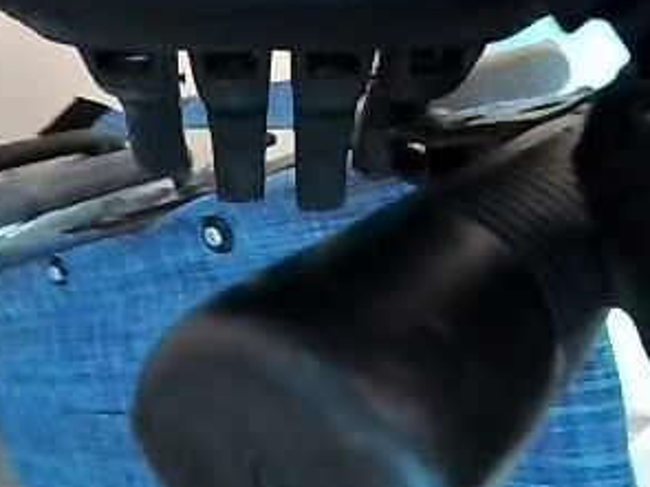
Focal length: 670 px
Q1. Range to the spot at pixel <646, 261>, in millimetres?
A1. 71 millimetres.

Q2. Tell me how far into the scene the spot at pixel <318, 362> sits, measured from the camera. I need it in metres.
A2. 0.058 metres.

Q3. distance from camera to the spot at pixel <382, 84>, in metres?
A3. 0.119 metres.

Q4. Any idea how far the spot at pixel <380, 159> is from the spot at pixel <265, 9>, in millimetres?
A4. 69 millimetres.

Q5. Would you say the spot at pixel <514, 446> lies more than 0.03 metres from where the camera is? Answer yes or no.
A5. Yes.

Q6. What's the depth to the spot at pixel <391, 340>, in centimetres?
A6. 6.0 centimetres.

